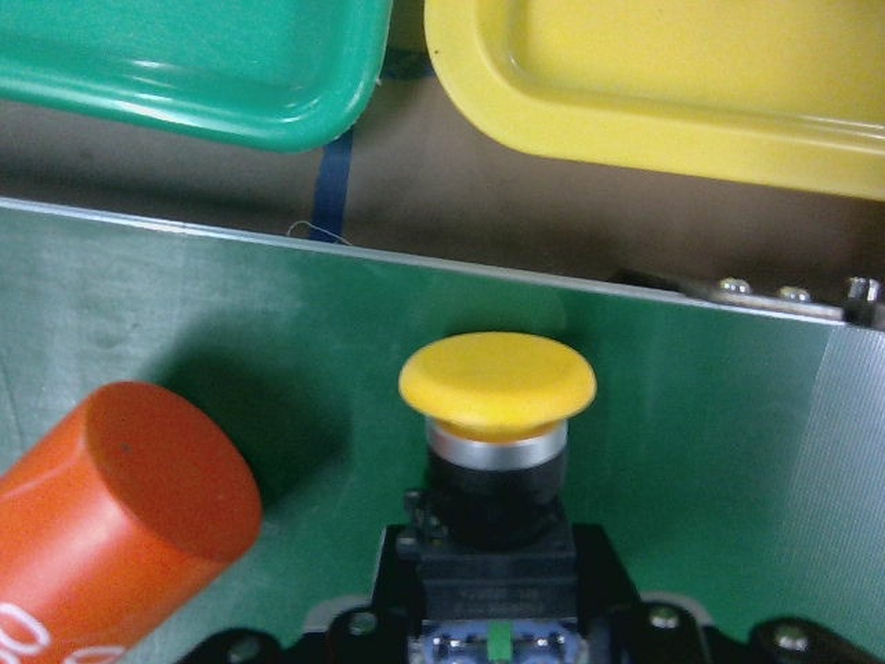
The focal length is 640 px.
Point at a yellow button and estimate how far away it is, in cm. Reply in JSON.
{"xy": [492, 386], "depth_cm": 12.5}
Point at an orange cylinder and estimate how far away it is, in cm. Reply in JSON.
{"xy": [133, 504], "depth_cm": 12.0}
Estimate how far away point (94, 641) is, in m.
0.126
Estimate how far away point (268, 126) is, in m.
0.182
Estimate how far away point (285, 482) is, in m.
0.153
